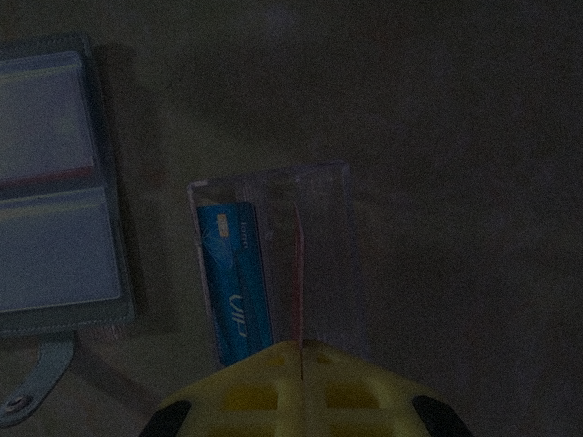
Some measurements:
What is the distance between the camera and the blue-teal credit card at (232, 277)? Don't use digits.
One hundred sixty-two millimetres.
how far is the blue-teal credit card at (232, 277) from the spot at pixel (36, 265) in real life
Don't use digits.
One hundred nineteen millimetres.
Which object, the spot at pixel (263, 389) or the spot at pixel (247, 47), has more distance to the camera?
The spot at pixel (247, 47).
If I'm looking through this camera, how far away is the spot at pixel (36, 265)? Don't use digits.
One hundred ninety-seven millimetres.
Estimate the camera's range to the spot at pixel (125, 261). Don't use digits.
One hundred ninety-seven millimetres.
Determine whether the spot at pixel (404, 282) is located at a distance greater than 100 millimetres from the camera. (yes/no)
Yes.
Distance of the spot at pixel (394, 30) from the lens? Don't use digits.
One hundred eighty-eight millimetres.
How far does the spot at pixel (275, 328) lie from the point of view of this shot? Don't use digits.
One hundred ninety-six millimetres.
